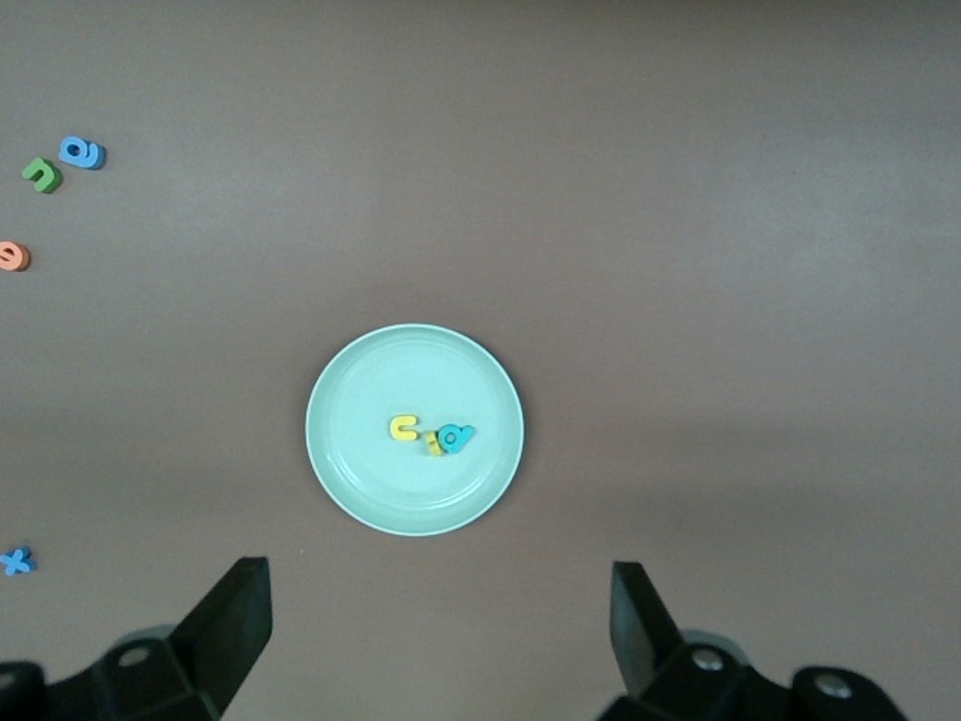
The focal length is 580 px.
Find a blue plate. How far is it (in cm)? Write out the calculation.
Location: (425, 371)
Edges: (307, 430), (523, 430)
Apparent size = 523 - 307 = 216 px
Physical size ≈ 19.8 cm
Distance = focal length · physical size / apparent size = 580 · 19.8 / 216 = 53.2 cm
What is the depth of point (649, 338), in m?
0.541
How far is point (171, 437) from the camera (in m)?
0.556
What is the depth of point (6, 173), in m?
0.522
